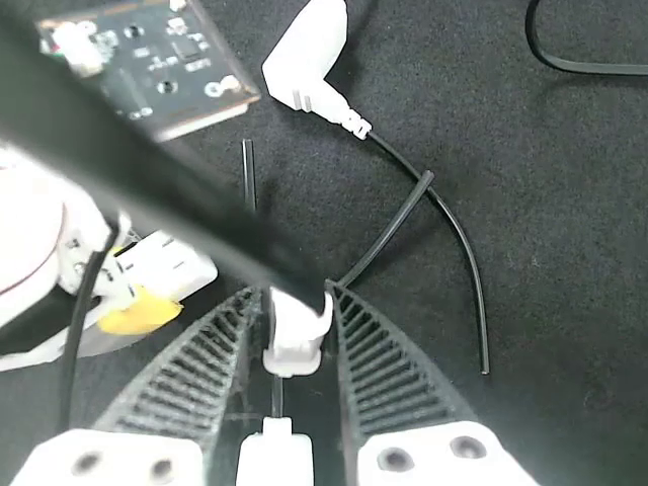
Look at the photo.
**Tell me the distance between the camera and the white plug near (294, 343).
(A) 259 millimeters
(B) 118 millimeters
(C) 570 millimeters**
B

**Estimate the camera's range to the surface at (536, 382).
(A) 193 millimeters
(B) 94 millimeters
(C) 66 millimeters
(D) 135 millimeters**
A

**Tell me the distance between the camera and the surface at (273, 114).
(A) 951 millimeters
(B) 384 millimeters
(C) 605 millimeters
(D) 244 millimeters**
D

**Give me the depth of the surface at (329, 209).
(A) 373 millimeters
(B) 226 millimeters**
B

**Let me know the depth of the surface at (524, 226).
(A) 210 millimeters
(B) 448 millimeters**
A

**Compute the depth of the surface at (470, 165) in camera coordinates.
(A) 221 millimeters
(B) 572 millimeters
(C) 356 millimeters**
A

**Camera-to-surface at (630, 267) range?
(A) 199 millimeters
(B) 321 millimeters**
A

